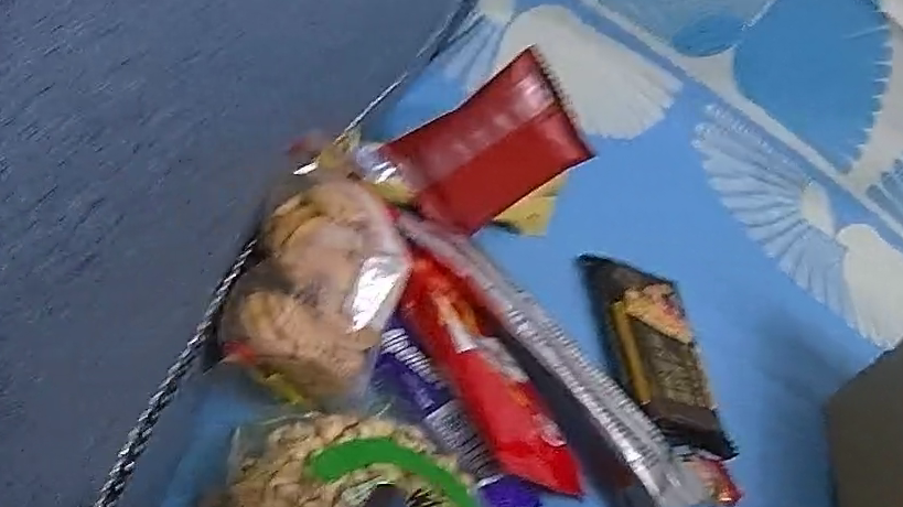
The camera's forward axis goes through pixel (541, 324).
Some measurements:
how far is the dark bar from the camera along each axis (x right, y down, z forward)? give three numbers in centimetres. (6.6, 2.2, 37.0)
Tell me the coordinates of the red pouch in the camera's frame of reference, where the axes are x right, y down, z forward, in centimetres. (-1.0, -7.1, 36.0)
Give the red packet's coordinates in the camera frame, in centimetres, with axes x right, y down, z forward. (-0.7, 2.8, 28.0)
